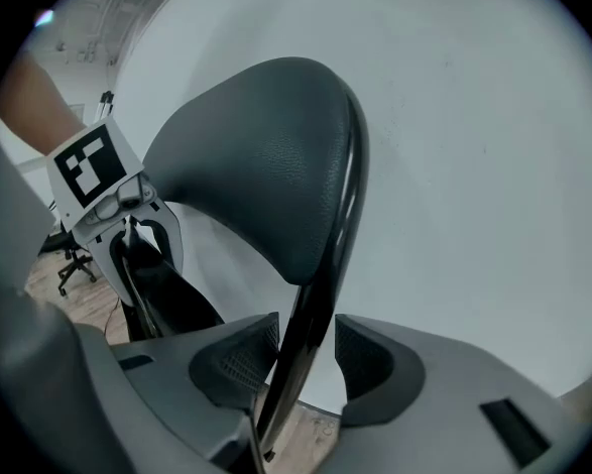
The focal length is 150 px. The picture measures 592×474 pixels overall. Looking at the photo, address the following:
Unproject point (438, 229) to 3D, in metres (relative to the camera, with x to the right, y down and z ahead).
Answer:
(0.154, -0.008, 0.126)

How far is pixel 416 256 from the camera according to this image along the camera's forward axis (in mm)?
143

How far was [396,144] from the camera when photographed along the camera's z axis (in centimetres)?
12.4

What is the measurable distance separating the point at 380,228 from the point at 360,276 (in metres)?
0.062

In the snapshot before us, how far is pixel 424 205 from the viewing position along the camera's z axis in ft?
0.419

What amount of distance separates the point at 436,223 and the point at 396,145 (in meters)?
0.094

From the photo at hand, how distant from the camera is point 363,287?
171 millimetres

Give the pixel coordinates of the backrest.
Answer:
(262,170)

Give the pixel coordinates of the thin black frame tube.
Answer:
(306, 322)

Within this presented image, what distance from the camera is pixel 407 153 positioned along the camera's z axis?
0.122 meters

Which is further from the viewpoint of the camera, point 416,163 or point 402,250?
point 402,250

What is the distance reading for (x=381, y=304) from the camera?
0.167 metres

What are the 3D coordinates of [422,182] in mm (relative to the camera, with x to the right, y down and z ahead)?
(131, -58, 123)

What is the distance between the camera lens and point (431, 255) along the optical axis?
0.135 meters

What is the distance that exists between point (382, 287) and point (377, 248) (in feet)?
0.168

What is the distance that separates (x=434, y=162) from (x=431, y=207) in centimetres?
4.9

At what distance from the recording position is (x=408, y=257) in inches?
5.75
